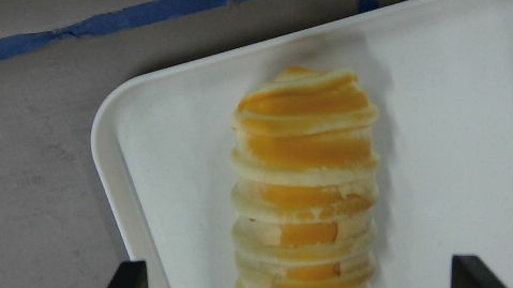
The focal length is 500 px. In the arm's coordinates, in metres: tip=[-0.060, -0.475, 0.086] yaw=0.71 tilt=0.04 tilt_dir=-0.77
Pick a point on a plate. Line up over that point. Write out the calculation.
Plate: at (479, 72)
Where the gripper would land: (288, 210)
Gap right in the image: about 0.097 m
Gap up in the image: about 0.051 m
Image right, in the arm's axes = (cos(yaw), sin(yaw)) = (cos(0.71), sin(0.71)) = (0.758, 0.652)
Image up, in the arm's axes = (-sin(yaw), cos(yaw)) = (-0.652, 0.758)
Move = gap right * image right + gap up * image up = 0.097 * (0.758, 0.652) + 0.051 * (-0.652, 0.758) = (0.040, 0.102) m
New position = tip + move = (-0.060, -0.475) + (0.040, 0.102) = (-0.020, -0.373) m
Length of the move = sqrt(0.040^2 + 0.102^2) = 0.110 m
Lined up before the move (within 0.02 m)? 0.110 >= 0.02, so no
